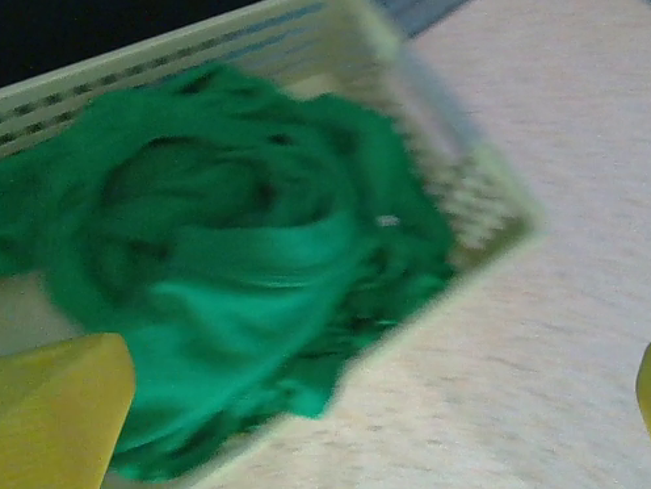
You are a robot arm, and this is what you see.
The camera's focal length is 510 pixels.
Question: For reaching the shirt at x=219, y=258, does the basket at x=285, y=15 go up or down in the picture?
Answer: down

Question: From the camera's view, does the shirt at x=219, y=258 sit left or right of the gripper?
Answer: left

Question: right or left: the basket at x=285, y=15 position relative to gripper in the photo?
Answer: left

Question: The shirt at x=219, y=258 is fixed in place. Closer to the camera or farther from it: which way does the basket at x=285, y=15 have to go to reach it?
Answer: closer

